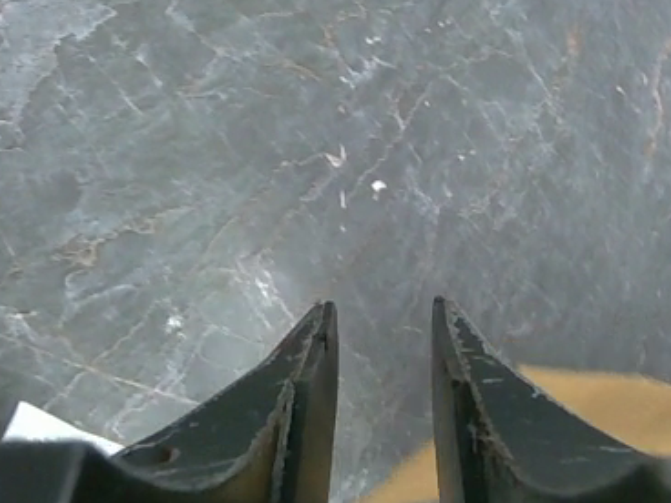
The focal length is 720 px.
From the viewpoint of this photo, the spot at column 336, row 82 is 0.32 metres away.
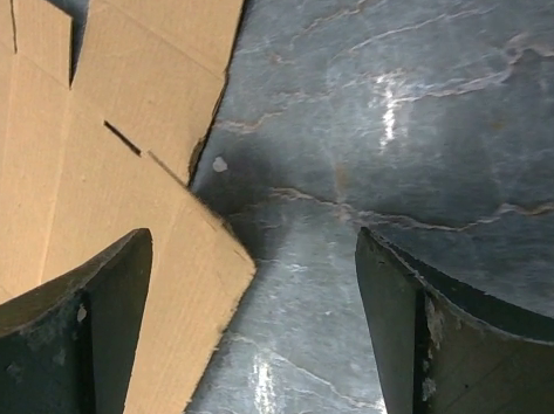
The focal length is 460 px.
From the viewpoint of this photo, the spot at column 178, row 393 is 0.22 metres away.
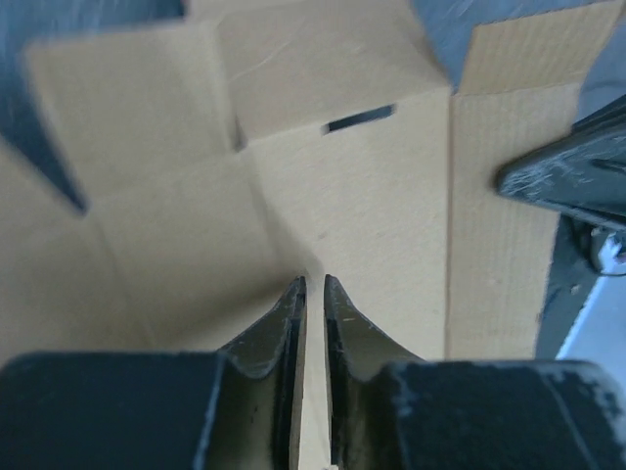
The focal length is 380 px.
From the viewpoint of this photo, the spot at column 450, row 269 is 0.20 metres away.
